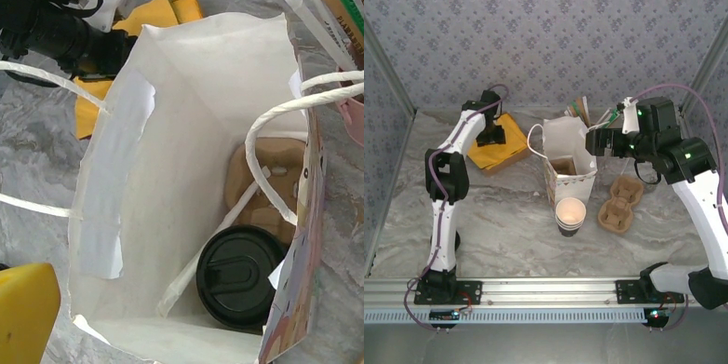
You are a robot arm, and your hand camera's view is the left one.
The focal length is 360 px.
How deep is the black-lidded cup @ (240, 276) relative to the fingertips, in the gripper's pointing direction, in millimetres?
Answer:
That'd be 168 mm.
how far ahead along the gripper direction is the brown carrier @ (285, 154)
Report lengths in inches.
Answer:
Estimated 12.9 in.
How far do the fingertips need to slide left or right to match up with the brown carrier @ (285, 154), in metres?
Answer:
It comes to 0.063 m to the right.
